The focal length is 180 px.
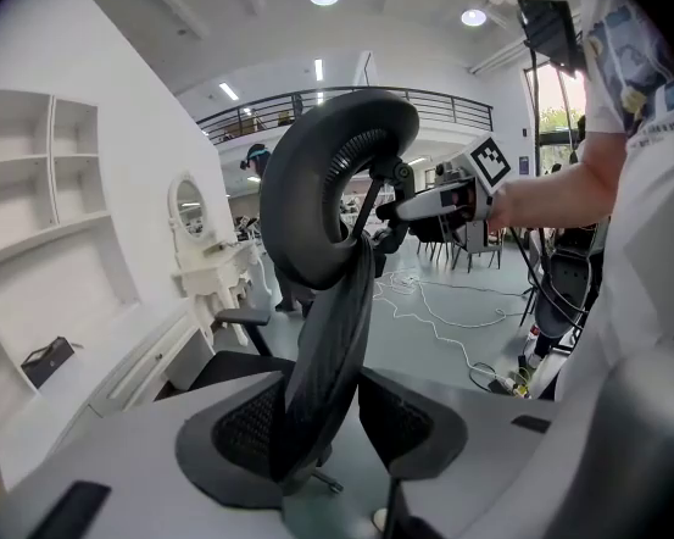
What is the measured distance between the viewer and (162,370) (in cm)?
46.1

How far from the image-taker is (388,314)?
1.719 m

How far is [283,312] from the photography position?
1.940m

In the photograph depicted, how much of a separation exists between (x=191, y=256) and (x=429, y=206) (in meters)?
1.712

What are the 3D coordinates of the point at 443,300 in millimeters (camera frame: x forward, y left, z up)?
(1823, -1140, -322)

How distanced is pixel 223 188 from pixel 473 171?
2.789m

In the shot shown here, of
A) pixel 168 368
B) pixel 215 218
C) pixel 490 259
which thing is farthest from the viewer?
pixel 490 259

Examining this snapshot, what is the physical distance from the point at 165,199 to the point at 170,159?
0.411 m

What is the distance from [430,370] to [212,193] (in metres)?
2.761

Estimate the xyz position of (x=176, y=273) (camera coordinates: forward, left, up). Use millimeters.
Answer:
(1172, 1287, -20)

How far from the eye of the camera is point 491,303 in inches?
65.14

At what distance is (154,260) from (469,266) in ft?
11.755

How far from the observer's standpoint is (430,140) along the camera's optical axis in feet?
12.024

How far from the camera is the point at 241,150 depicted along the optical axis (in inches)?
136.81

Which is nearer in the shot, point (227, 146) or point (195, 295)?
point (195, 295)

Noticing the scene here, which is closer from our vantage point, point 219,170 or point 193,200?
point 193,200

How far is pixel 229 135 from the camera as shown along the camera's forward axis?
3.611 meters

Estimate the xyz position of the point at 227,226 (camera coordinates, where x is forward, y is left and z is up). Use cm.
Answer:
(218.1, 144.7, 59.3)

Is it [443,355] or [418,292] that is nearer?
[443,355]

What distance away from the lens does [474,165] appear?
0.184 m

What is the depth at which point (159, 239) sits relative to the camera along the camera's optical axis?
1040mm

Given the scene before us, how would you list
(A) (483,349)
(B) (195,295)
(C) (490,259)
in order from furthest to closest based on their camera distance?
(C) (490,259), (B) (195,295), (A) (483,349)

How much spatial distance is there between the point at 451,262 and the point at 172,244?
3544 millimetres
